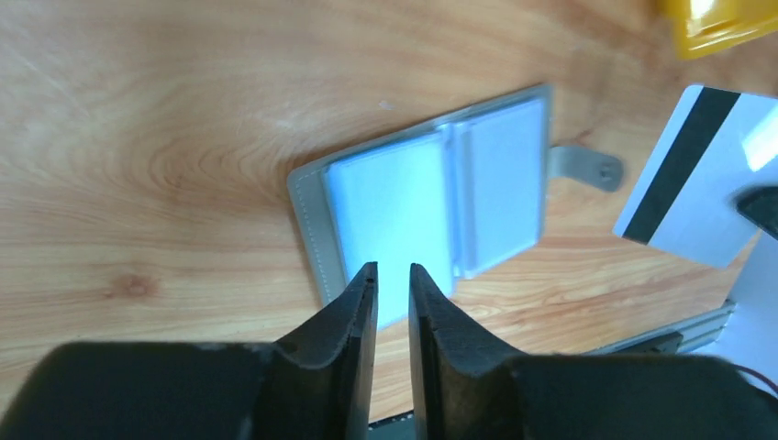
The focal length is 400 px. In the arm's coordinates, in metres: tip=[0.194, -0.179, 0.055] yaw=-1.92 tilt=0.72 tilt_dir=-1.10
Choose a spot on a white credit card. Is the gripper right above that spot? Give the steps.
White credit card: pixel (711, 160)
Spot straight below the gripper: (348, 234)
Error right in the image ~ 0.139 m
Error up in the image ~ 0.036 m
Image right, in the arm's axes = (cos(yaw), sin(yaw)) = (cos(-1.92), sin(-1.92)) = (-0.342, -0.940)
Image up, in the arm's axes = (-sin(yaw), cos(yaw)) = (0.940, -0.342)
Move = error right * image right + error up * image up = 0.139 * (-0.342, -0.940) + 0.036 * (0.940, -0.342) = (-0.014, -0.143) m
Goal = tip + move = (0.194, -0.179) + (-0.014, -0.143) = (0.180, -0.322) m
Length of the move = sqrt((-0.014)**2 + (-0.143)**2) = 0.144 m
Lined up (within 0.02 m)? 0.144 >= 0.02, so no
